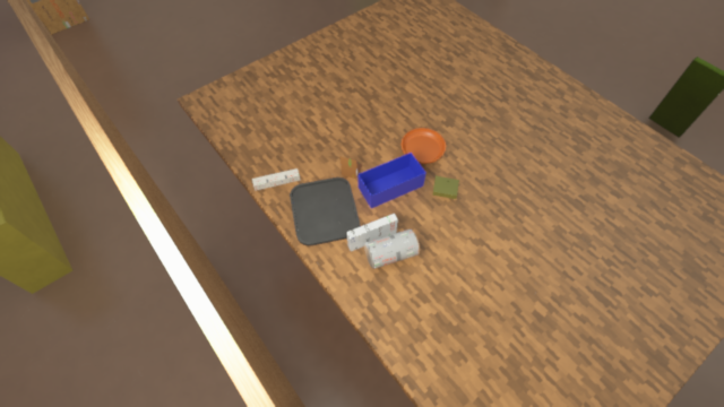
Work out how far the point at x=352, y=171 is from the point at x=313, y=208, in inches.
5.8
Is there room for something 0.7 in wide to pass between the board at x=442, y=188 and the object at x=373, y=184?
yep
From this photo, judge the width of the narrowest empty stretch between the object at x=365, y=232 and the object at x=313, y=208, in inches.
0.7
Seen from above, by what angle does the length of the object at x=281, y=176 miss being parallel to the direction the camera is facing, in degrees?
75
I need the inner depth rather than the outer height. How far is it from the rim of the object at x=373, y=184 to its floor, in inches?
2.3
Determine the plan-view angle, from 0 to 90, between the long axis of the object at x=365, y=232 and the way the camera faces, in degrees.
67
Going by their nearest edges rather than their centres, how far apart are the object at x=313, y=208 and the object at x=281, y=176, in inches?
0.8
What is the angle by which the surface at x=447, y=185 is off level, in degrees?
0
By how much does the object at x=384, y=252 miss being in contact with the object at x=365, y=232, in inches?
0.4
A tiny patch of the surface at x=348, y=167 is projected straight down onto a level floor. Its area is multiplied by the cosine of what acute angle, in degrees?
90
